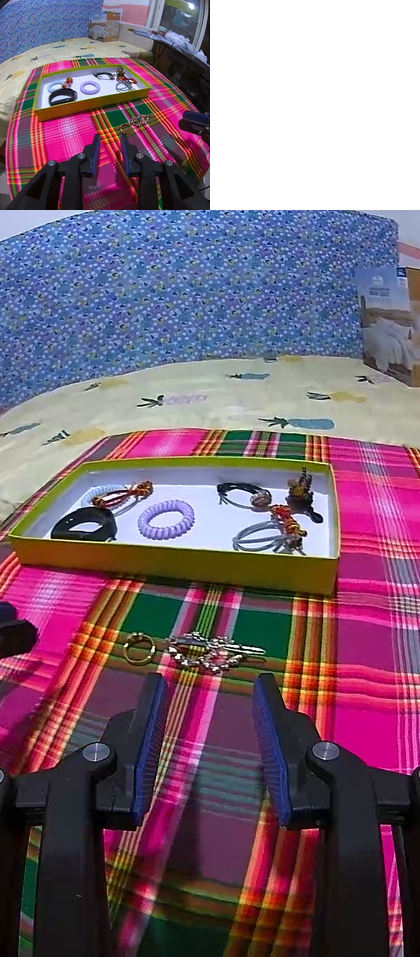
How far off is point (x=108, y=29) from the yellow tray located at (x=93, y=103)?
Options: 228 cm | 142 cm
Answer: 142 cm
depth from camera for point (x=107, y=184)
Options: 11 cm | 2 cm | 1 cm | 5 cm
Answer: 11 cm
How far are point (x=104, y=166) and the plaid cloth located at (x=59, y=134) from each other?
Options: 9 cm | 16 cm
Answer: 9 cm
